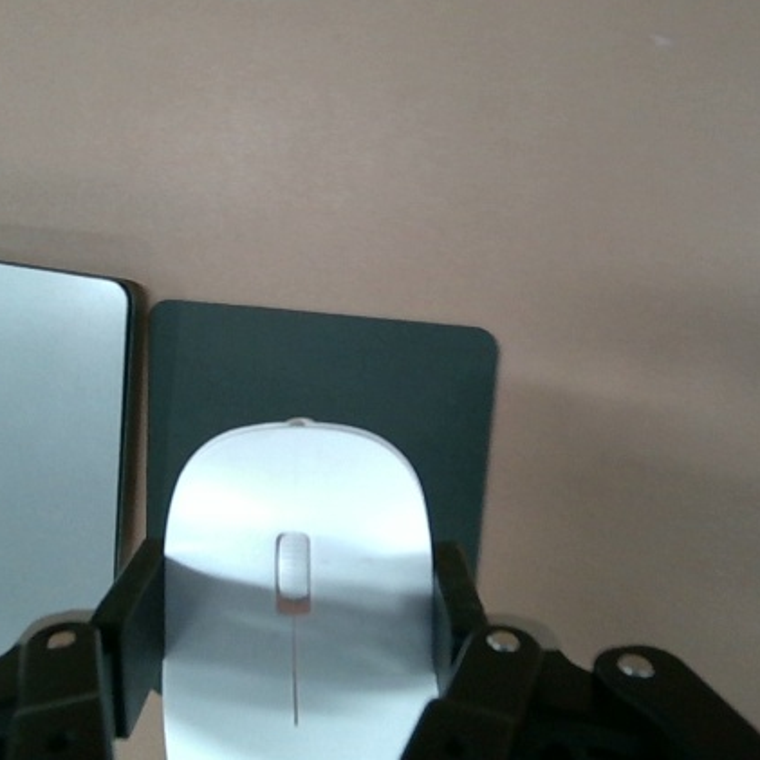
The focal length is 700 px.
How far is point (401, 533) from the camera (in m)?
0.135
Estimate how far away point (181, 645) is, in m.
0.139
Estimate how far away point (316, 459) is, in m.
0.137
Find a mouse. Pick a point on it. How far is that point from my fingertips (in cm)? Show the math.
Where the fingertips would meet: at (299, 599), depth ≈ 16.4 cm
Mouse: at (298, 551), depth ≈ 13.5 cm
Ahead = object depth - fingertip depth = 13.5 - 16.4 = -2.9 cm
Right of the fingertips ≈ 0.2 cm
Down from the fingertips ≈ -2.0 cm
Straight-line distance = sqrt(ahead^2 + right^2 + down^2) = sqrt((-2.9)^2 + 0.2^2 + (-2.0)^2) = 3.5 cm
